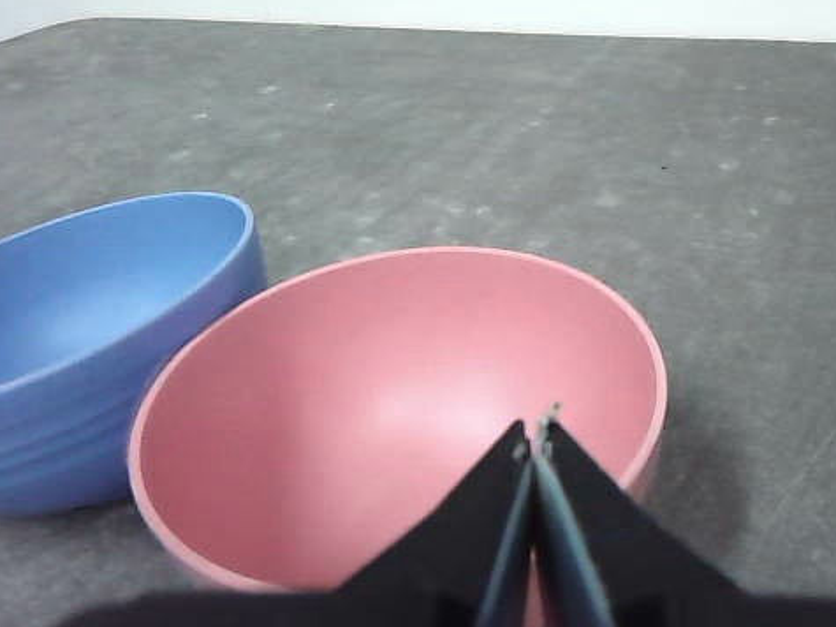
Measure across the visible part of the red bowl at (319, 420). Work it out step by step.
True size ≈ 14.6 cm
Edges: (132, 487), (648, 329)
Apparent size = √((648 - 132)² + (487 - 329)²) = 540 px
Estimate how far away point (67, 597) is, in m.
0.258
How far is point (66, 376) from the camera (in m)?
0.227
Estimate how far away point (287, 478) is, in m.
0.265
